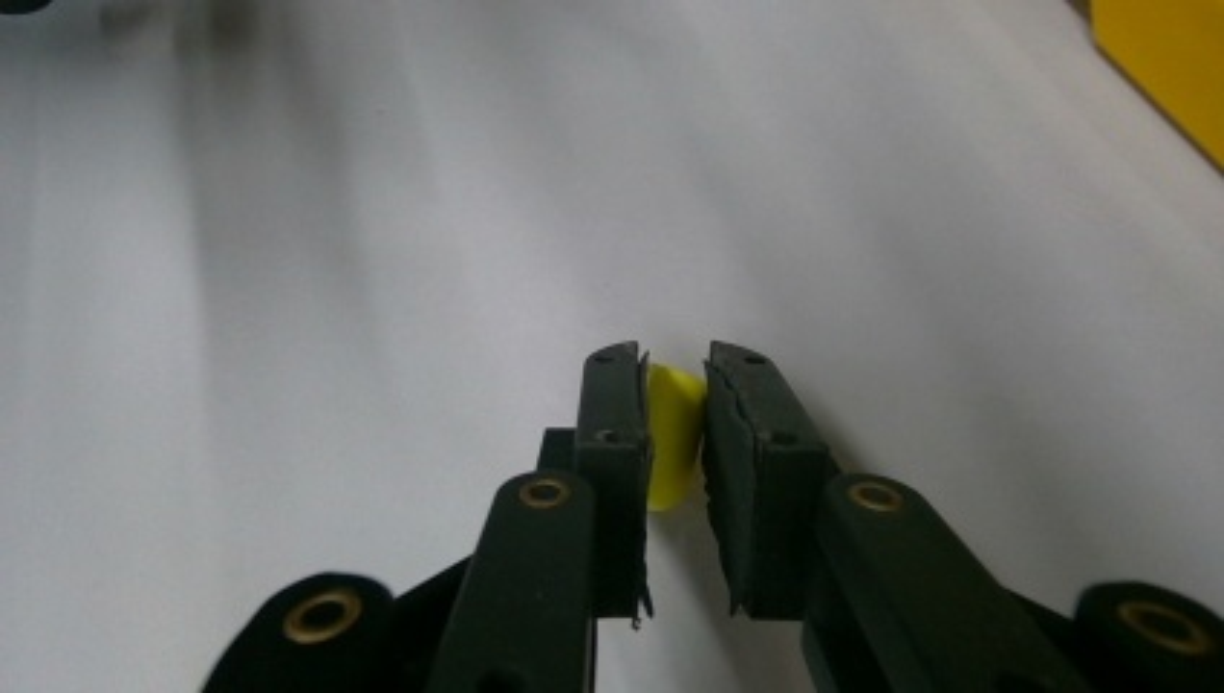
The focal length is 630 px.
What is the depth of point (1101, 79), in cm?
13.1
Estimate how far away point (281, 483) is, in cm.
13.3
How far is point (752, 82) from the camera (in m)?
0.15
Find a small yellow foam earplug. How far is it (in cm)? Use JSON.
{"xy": [674, 385], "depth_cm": 9.3}
